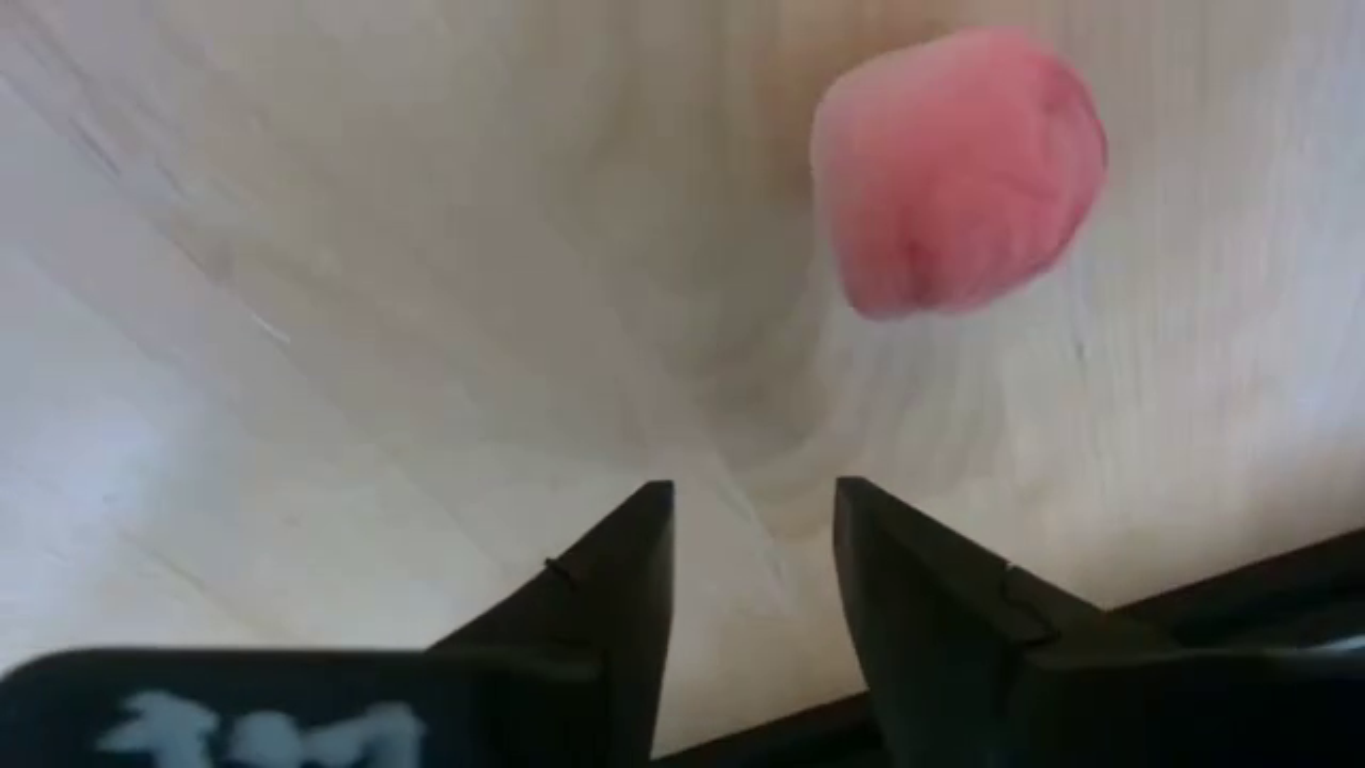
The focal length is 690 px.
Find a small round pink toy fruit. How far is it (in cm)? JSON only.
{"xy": [960, 156], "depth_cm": 6.8}
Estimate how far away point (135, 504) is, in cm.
11.2
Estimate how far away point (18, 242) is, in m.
0.083
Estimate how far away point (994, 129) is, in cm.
6.7
